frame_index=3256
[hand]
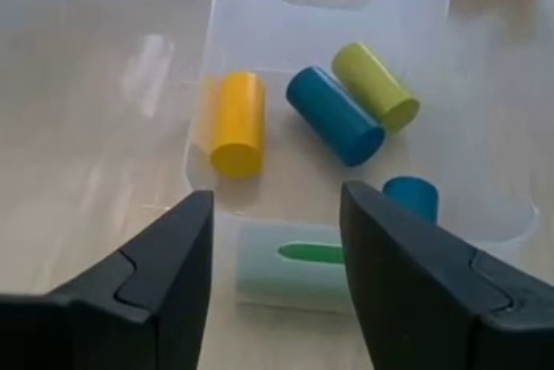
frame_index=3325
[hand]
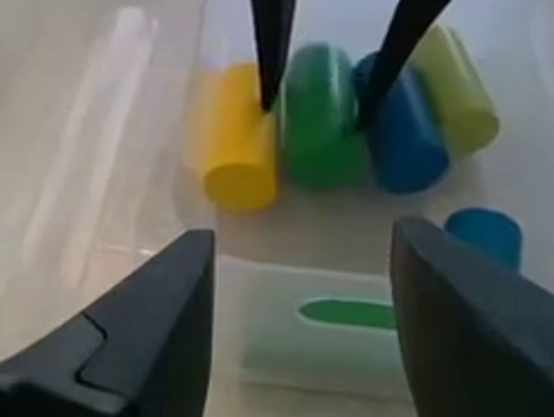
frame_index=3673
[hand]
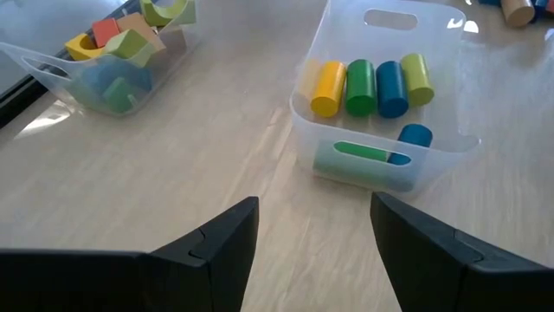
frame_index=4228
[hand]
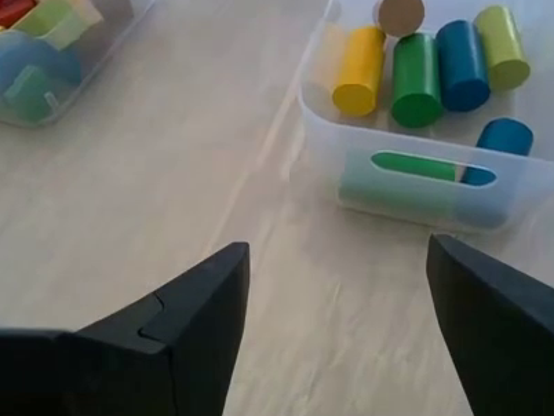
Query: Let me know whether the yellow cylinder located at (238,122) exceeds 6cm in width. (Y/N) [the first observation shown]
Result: N
